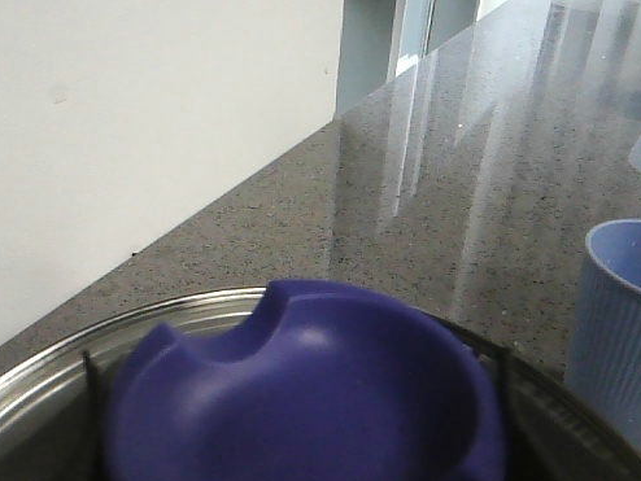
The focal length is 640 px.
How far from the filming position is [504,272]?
504 millimetres

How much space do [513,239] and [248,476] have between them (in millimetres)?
497

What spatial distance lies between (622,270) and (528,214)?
230mm

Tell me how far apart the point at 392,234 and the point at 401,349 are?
1.470ft

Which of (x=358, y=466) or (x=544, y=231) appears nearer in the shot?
(x=358, y=466)

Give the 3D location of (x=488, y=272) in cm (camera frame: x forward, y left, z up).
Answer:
(50.3, -13.1, -2.5)

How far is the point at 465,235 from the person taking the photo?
0.55m

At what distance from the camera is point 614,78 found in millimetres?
981

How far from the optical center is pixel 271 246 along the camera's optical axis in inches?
20.10

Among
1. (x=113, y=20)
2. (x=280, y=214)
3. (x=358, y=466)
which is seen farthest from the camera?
(x=280, y=214)

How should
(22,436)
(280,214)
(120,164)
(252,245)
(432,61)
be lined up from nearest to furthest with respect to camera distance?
(22,436) < (120,164) < (252,245) < (280,214) < (432,61)

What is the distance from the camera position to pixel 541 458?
0.253 ft

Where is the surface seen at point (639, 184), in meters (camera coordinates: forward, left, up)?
(0.661, -0.323, 0.057)

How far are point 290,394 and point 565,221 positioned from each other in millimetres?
538

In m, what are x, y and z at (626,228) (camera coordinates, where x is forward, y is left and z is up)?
(0.362, -0.170, 0.007)

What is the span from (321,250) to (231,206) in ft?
0.33

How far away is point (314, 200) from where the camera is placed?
58.4 centimetres

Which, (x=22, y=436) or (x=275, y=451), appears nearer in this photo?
(x=275, y=451)

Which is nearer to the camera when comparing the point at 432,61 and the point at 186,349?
the point at 186,349

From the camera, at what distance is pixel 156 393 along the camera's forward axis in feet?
0.29

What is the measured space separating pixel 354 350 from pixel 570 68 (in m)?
1.04

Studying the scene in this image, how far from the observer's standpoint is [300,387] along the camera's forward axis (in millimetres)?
97

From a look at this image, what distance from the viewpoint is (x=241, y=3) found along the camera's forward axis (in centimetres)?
52.2
